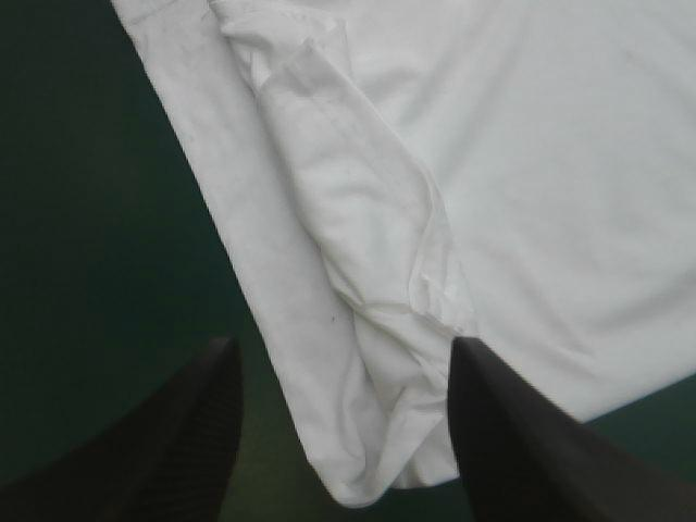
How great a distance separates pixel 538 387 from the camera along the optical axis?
272 millimetres

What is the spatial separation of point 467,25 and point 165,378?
255 mm

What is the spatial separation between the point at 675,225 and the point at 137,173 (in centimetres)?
29.1

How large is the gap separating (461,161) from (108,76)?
21.3 cm

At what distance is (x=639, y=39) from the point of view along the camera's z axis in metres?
0.277

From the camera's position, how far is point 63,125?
1.065 ft

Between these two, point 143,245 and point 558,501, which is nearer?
point 558,501

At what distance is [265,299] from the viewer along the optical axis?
0.296 meters

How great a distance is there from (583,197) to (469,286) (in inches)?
2.91

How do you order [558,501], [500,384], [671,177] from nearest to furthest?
[558,501]
[500,384]
[671,177]

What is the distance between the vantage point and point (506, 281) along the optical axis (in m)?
0.279

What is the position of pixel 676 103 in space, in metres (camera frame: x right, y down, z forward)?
(0.167, -0.066, 0.273)

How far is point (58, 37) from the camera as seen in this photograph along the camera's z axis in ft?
1.086

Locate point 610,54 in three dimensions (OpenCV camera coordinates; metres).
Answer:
(0.137, -0.092, 0.278)

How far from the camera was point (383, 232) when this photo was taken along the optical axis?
0.280 m

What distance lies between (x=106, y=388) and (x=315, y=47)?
225 mm

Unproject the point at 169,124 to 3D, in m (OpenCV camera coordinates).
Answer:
(-0.102, -0.064, 0.315)

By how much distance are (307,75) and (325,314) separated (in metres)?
0.131

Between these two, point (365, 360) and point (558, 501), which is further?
point (365, 360)

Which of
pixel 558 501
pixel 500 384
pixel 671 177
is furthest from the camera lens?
pixel 671 177

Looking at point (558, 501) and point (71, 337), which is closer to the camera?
point (558, 501)

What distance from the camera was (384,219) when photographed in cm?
28.3

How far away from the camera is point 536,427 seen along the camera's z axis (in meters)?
0.081
